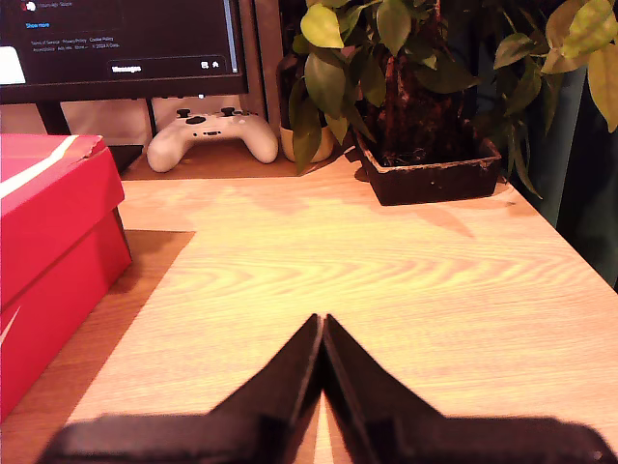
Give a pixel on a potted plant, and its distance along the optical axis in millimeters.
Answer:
(425,127), 484 millimeters

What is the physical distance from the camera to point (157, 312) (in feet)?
1.086

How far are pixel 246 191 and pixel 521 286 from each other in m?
0.293

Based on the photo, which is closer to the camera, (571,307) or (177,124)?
(571,307)

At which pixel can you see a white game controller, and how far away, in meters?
(213, 135), 0.554 meters

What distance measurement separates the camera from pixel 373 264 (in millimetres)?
365

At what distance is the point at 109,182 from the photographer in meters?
0.333

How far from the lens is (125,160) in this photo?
56.5cm

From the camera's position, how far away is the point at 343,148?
1.889 feet

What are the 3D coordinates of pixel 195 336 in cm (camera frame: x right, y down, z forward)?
(-8.4, 7.4, 30.8)

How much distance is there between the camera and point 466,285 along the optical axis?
13.29 inches

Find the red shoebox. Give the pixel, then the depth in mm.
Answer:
(48, 251), 279 mm

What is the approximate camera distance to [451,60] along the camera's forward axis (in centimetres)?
40.0

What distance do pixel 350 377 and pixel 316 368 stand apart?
0.61 inches

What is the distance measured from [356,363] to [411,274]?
0.265 meters

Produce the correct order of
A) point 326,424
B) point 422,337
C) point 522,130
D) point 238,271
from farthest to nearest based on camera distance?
1. point 522,130
2. point 238,271
3. point 422,337
4. point 326,424

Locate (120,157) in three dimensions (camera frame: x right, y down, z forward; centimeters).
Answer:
(-25.2, -9.7, 57.2)

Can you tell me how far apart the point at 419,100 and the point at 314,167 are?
14.5 centimetres

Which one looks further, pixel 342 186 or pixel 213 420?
pixel 342 186

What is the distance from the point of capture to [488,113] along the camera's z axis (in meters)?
0.472
